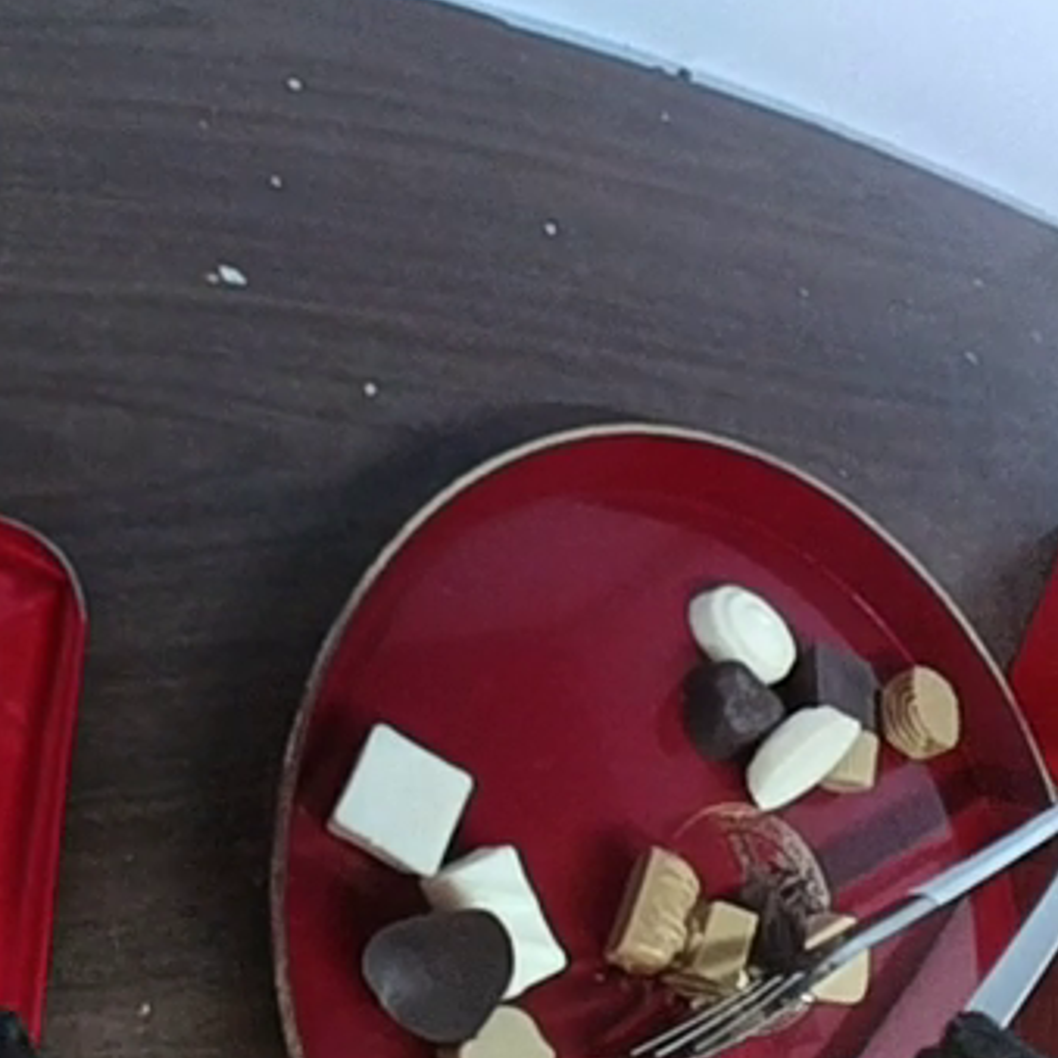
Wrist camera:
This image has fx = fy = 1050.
Operator: Suppose the chocolate at (734, 713) gets bumped rightward in the photo. Does that move it toward the centre?
Robot: no
Operator: If the robot grabbed at the view's centre and missed the chocolate at (734, 713), on which side of the chocolate at (734, 713) did that attempt land, left or right?
Robot: left
